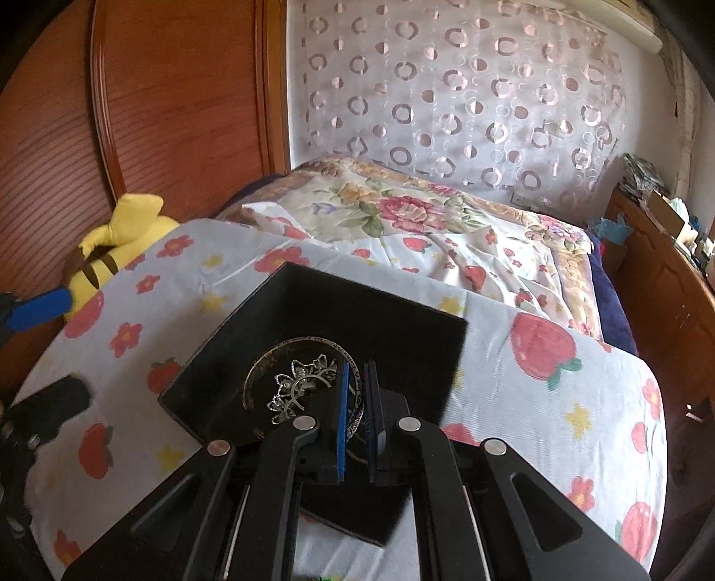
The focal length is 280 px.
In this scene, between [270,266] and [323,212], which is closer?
[270,266]

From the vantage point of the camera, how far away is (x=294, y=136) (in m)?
1.902

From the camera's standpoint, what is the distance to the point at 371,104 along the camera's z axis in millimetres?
1553

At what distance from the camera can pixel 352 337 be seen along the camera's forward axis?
189 millimetres

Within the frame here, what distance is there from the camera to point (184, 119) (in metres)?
0.623

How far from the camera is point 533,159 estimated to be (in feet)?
4.464

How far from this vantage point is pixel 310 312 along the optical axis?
196 millimetres

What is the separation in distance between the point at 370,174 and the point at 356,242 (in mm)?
532

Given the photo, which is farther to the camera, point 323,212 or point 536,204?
point 536,204

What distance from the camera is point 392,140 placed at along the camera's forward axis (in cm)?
169.2

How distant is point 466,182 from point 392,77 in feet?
2.961

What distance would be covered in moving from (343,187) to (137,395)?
3.340ft

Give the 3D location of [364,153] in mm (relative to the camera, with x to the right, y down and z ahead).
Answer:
(62, -1096, 1835)

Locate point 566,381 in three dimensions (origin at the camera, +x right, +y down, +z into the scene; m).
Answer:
(0.181, 0.068, 0.178)

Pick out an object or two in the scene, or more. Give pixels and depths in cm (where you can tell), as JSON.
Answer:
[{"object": "dark metal bangle", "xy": [286, 347]}, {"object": "black open box", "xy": [321, 300], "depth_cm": 18.5}, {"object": "yellow striped plush toy", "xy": [120, 237]}]

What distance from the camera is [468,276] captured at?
26.09 inches

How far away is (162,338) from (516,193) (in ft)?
6.727

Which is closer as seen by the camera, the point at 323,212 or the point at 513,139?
the point at 323,212
